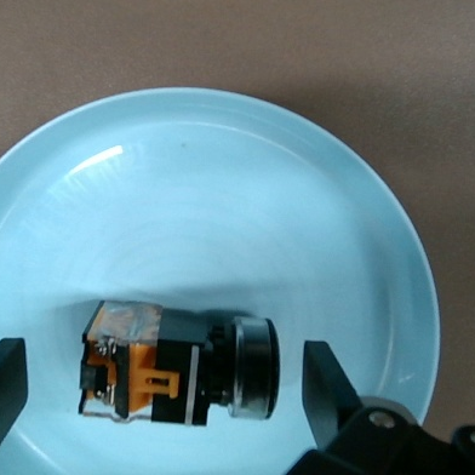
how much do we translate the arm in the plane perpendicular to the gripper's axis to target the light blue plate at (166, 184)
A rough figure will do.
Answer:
0.00 m right, then 0.06 m up.
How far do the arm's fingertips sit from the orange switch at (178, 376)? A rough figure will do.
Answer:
About 0.01 m.
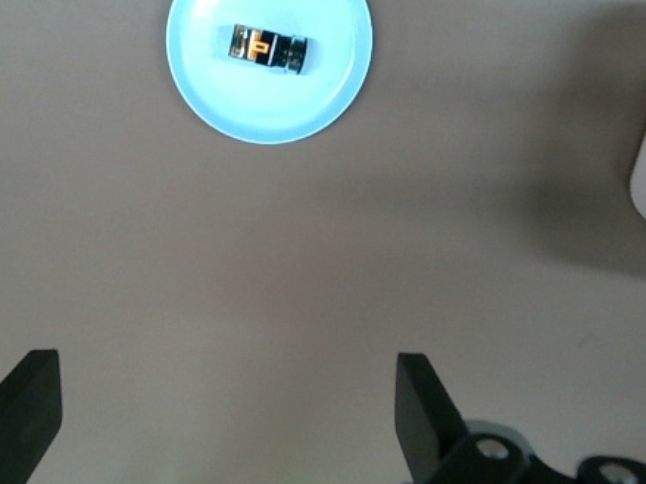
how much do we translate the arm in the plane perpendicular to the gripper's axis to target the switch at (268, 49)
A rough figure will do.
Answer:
0.01 m right, then 0.14 m up.
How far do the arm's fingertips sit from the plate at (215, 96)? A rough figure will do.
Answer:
About 0.40 m.
